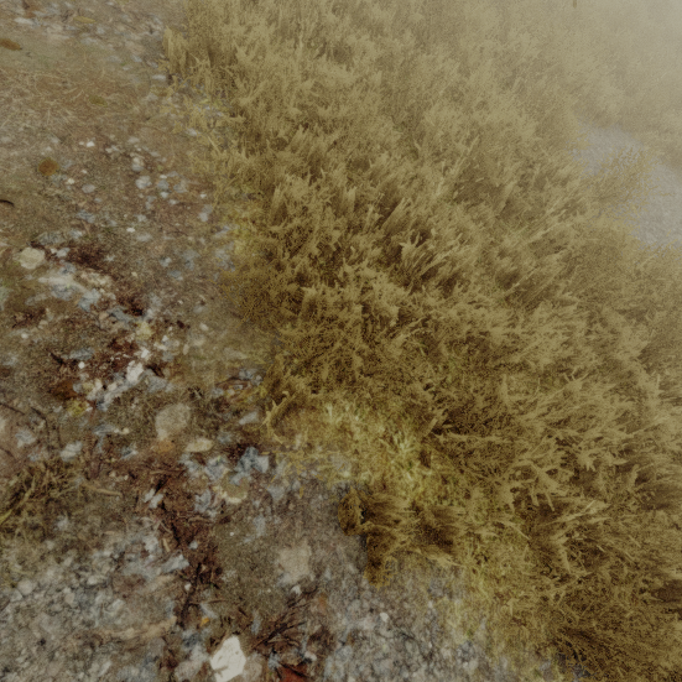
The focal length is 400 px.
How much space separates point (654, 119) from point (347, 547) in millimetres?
7873

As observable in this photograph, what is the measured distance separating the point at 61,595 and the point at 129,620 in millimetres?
291

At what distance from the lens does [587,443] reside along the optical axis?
269 cm

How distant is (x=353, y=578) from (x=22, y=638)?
4.58 ft

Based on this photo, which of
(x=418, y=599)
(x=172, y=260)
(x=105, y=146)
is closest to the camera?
(x=418, y=599)

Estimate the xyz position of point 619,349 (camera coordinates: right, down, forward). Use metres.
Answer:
(2.29, 0.07, 3.28)

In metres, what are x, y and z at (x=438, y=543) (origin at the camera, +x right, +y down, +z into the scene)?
(0.56, 1.17, 2.29)

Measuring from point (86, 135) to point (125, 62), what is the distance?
881 mm

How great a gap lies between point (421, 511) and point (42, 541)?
180 cm

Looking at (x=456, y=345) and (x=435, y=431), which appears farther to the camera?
(x=456, y=345)

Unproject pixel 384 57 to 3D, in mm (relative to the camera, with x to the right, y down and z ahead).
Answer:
(471, -3088, 4335)

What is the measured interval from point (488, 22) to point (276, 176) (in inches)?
173

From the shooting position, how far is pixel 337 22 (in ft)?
12.7

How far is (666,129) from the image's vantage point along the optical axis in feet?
21.5

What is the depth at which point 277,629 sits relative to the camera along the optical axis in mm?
1826

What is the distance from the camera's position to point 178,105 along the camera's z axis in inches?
120

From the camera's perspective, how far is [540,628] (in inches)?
90.2

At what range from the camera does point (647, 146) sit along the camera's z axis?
6288 millimetres

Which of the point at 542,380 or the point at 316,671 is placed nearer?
the point at 316,671

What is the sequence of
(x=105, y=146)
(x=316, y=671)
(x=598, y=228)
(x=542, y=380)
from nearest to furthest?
(x=316, y=671) < (x=105, y=146) < (x=542, y=380) < (x=598, y=228)

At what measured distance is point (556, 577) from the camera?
2.47 metres

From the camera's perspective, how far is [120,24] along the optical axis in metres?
3.20

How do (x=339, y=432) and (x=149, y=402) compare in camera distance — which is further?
(x=339, y=432)
